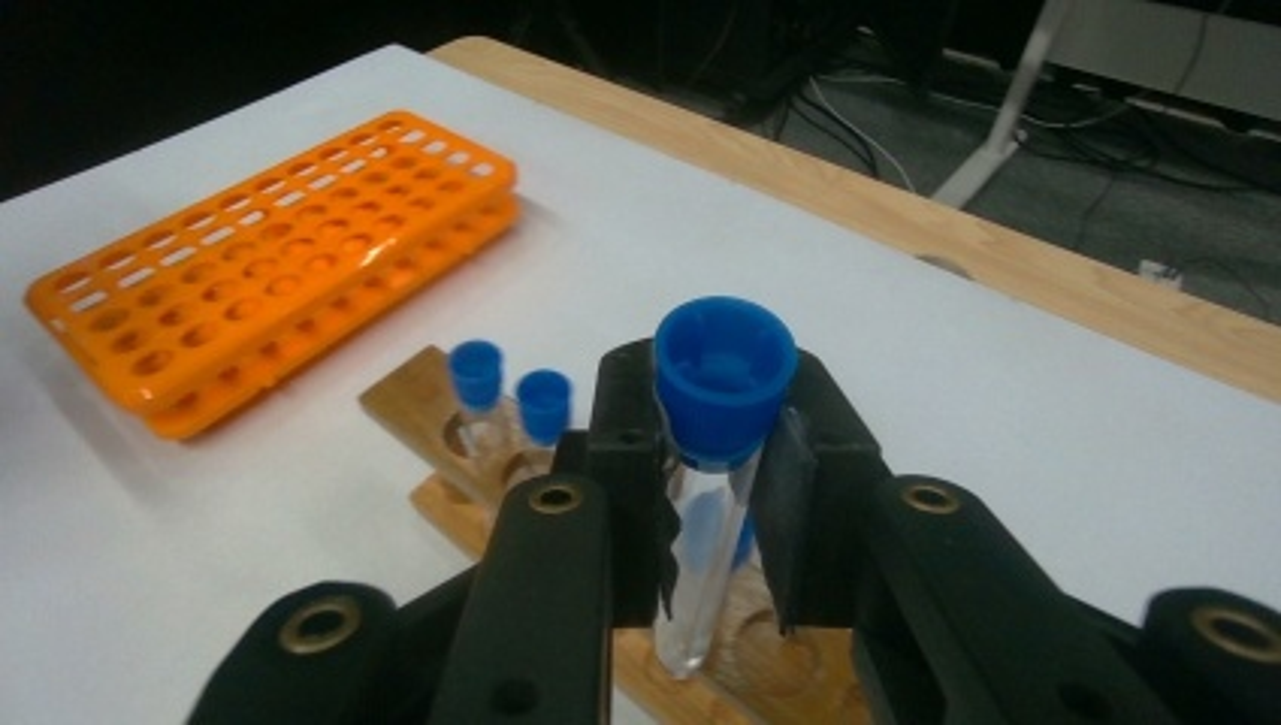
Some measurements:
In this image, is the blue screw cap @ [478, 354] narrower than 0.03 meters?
Yep
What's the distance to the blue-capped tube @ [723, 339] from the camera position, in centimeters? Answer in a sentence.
The distance from the camera to the blue-capped tube @ [723, 339] is 8 centimeters.
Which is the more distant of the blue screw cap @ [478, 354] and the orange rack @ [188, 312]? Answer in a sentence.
Of the blue screw cap @ [478, 354] and the orange rack @ [188, 312], the one sitting further away is the orange rack.
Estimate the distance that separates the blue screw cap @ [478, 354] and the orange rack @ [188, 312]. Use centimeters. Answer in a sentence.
The blue screw cap @ [478, 354] and the orange rack @ [188, 312] sit about 22 centimeters from each other.
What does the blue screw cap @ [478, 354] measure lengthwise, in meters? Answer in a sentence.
Judging from the image, the blue screw cap @ [478, 354] is about 0.02 meters long.
